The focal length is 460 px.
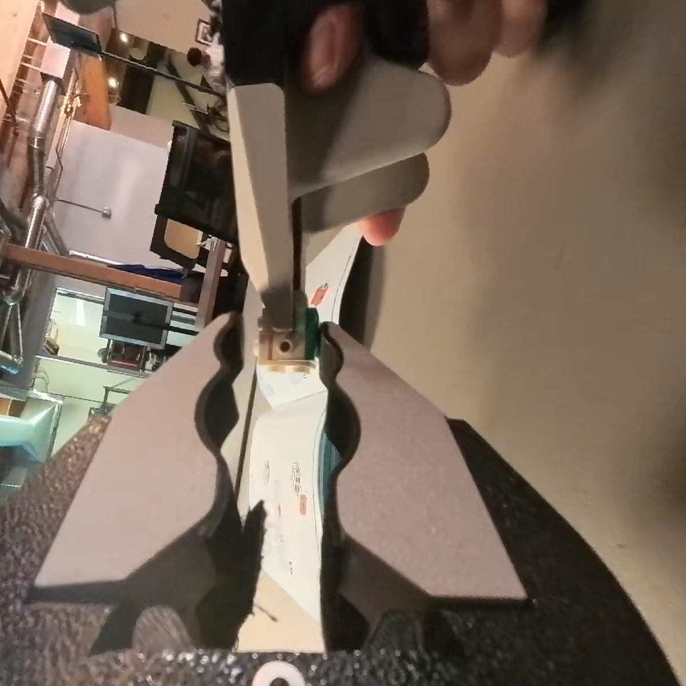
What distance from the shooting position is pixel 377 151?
13.2cm

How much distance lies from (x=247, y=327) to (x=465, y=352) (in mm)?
467

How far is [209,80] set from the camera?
4677mm

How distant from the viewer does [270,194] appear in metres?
0.125

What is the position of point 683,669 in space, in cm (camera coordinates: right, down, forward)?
(6.3, 6.3, 9.5)

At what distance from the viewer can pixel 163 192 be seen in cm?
195.0

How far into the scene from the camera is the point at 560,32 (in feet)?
0.575

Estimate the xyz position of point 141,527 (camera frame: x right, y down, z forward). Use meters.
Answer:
(-0.032, 0.029, 0.066)

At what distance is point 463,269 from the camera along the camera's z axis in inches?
7.56

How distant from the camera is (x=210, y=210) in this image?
2.076 m

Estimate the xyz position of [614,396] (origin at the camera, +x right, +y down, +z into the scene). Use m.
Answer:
(0.064, 0.014, 0.122)

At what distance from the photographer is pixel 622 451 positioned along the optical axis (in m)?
0.117

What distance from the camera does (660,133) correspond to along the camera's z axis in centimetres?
13.0

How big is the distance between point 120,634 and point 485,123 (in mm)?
211
